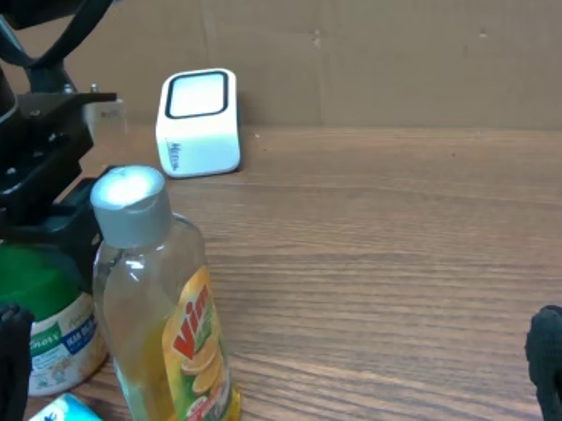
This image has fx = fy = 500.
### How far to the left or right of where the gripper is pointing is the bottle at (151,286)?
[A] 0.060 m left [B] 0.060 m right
A

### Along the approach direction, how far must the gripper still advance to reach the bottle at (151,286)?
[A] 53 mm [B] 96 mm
B

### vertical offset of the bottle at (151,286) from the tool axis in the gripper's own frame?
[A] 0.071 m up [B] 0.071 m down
B

